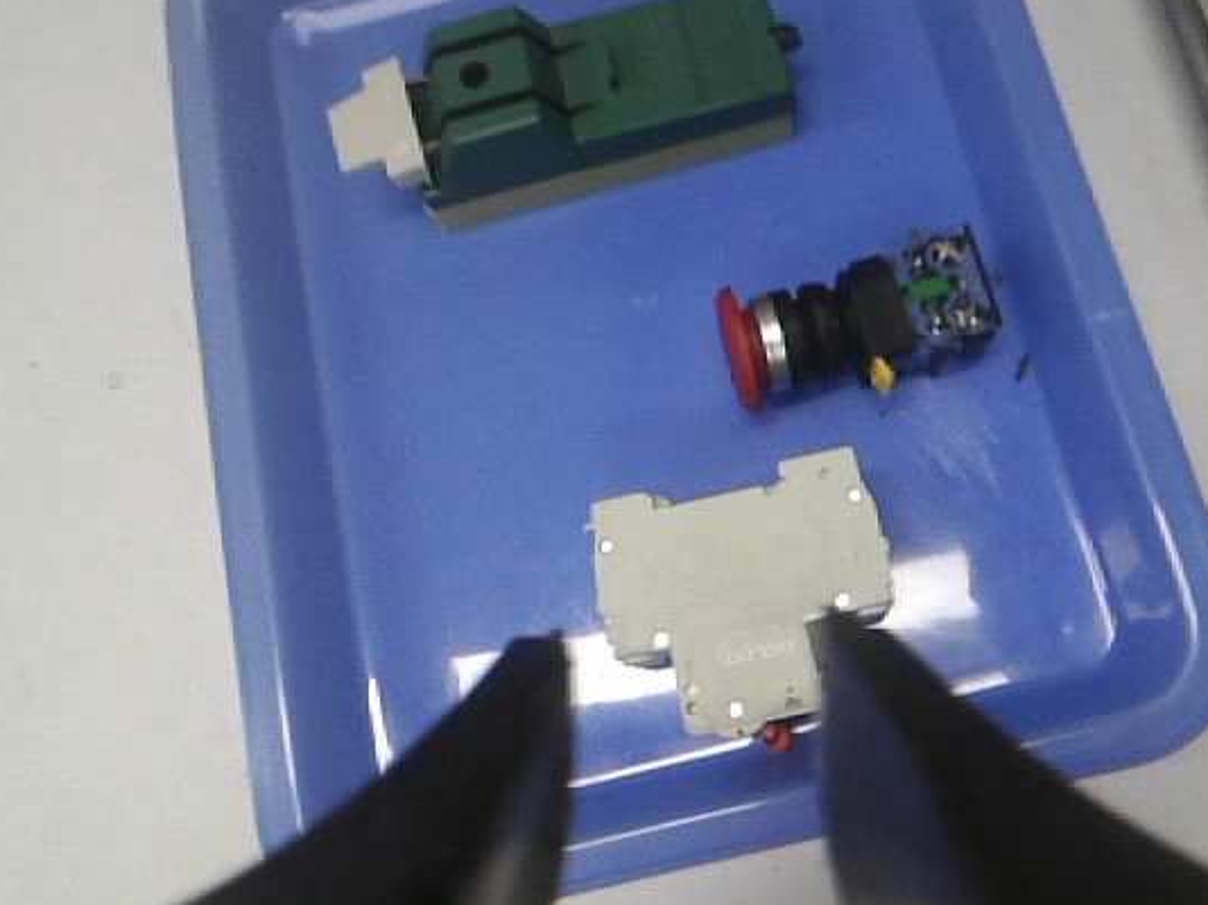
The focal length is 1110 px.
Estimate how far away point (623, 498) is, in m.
0.305
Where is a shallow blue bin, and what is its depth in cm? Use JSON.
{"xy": [430, 394], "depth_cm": 35.9}
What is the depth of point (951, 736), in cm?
9.4
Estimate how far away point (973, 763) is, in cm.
8.9
